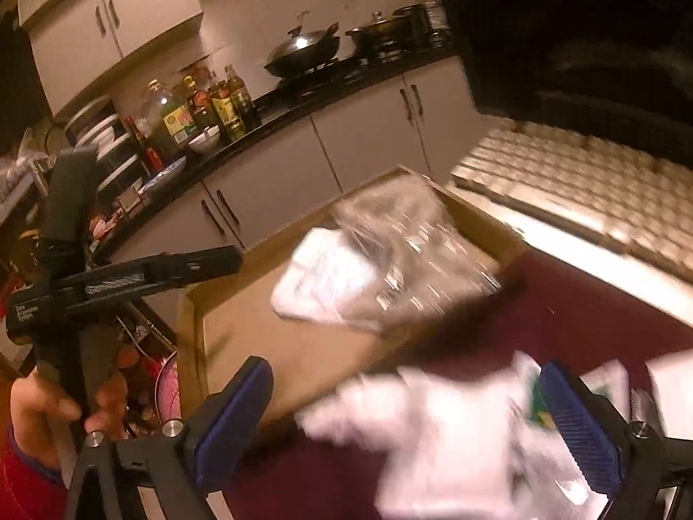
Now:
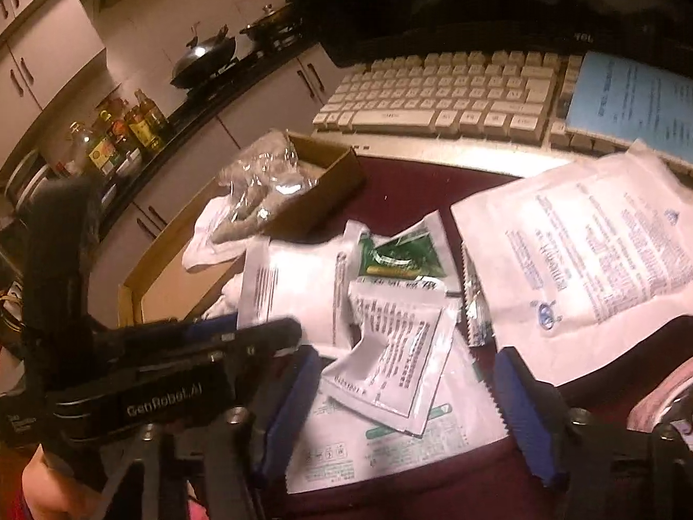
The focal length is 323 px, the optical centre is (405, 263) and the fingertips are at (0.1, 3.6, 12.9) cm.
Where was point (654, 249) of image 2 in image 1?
out of view
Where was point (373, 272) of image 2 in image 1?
[540, 419]
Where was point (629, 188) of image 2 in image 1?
out of view
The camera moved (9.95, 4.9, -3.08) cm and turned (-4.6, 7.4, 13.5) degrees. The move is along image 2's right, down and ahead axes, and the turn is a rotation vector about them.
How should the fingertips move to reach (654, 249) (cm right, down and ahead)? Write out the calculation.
In image 1: out of view, so can't triangulate
Depth by eye ≈ 11.9 cm
Right of the camera ≈ 11.7 cm
Down from the camera ≈ -0.7 cm
From the fingertips = (right, down, depth) − fingertips = (11.7, -0.7, 11.9) − (0.1, 3.6, 12.9) = (11.6, -4.3, -1.0) cm
Would closing now pinch that exact spot? no
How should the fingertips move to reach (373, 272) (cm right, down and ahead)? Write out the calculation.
In image 1: (540, 419)
Lens distortion: too large to triangulate
Depth by eye ≈ 20.0 cm
Right of the camera = (x − centre x) × depth ÷ focal length = (373 − 405) × 20.0 ÷ 323 = -2.0 cm
Down from the camera = (y − centre y) × depth ÷ focal length = (272 − 263) × 20.0 ÷ 323 = 0.6 cm
From the fingertips = (right, down, depth) − fingertips = (-2.0, 0.6, 20.0) − (0.1, 3.6, 12.9) = (-2.1, -3.0, 7.1) cm
Would closing now pinch that exact spot? no
